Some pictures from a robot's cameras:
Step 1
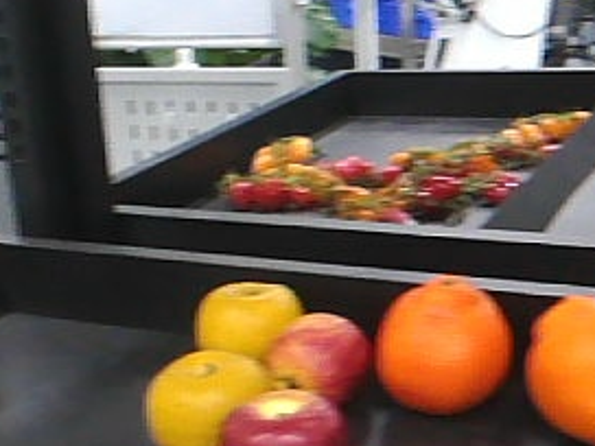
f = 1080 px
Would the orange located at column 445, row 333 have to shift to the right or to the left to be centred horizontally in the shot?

Left

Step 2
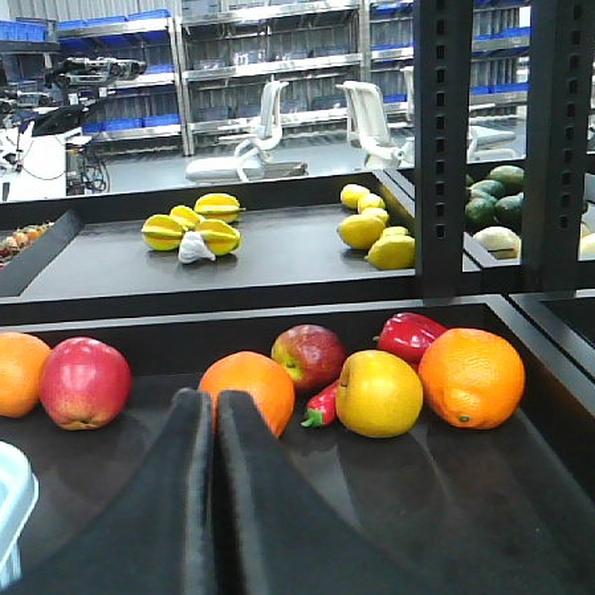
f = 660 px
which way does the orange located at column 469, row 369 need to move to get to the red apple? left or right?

Left

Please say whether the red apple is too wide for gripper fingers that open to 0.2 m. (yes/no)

No

